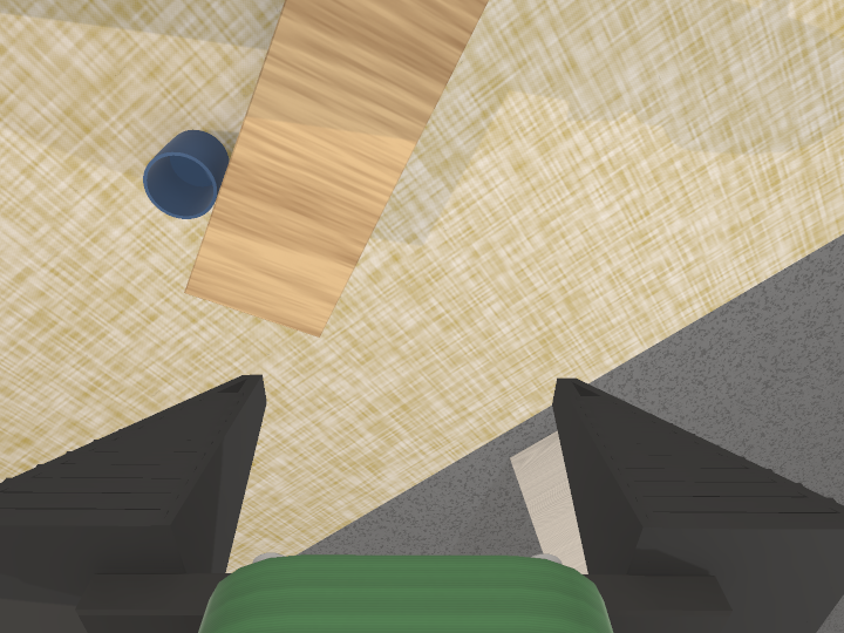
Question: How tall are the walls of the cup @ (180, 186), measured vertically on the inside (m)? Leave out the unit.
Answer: 0.059

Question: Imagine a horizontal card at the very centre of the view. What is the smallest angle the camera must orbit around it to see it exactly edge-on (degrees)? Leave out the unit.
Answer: 56

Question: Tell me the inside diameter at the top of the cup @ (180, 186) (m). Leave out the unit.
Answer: 0.044

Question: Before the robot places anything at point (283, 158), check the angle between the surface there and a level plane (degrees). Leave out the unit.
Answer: 0

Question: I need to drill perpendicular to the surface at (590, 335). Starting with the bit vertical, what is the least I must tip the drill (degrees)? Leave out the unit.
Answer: 0

